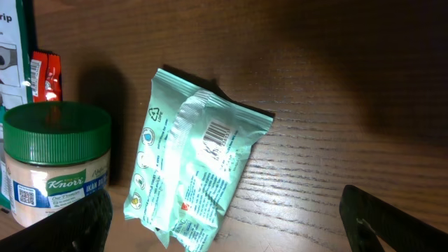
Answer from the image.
Query: How far left/right, up/down and in/out from the fingertips is the green-lidded Knorr jar?
Result: 0.107 m left, then 0.006 m up, then 0.058 m forward
Query: how much to move the arm left or right and up or down so it lines up with the small barcode at x=217, y=135
Result: 0.003 m left, then 0.007 m up
Query: I need to center on the mint-green packet at x=201, y=132. Shift left or right?
Result: Left
Query: How far in the gripper's pointing direction does the small barcode at x=217, y=135 lie beyond the fingertips?
Result: 0.053 m
Query: Along the approach direction, how far is the mint-green packet at x=201, y=132 past the fingertips?
Result: 0.056 m
